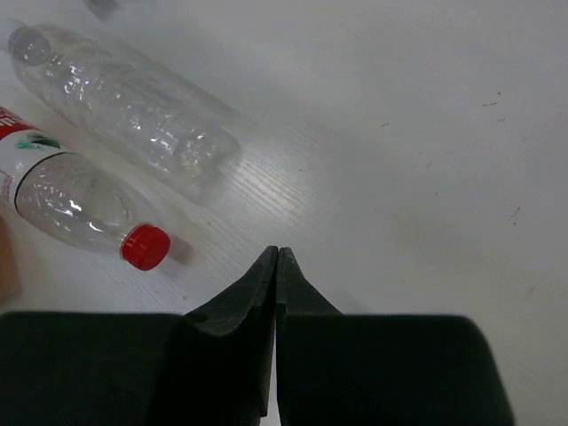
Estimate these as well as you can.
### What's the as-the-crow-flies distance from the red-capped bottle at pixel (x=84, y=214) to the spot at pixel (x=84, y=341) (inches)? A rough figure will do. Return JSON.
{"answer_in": 10}

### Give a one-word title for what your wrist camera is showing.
Bottles

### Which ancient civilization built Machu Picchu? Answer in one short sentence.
Machu Picchu was built by the Inca in the 15th century.

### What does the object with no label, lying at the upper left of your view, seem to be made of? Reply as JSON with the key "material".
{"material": "clear plastic"}

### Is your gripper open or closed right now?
It looks closed, with the two dark fingers meeting at their tips.

